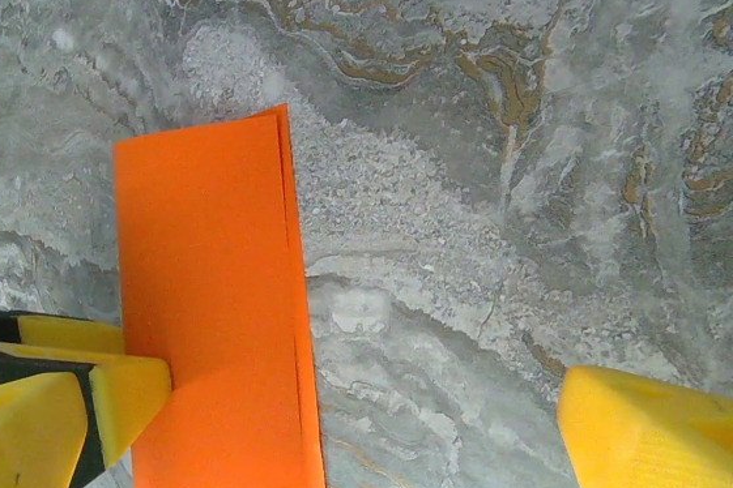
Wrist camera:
Input: Is the paper near (x=208, y=230) less than 11 cm away from the gripper tips or not?
Output: no
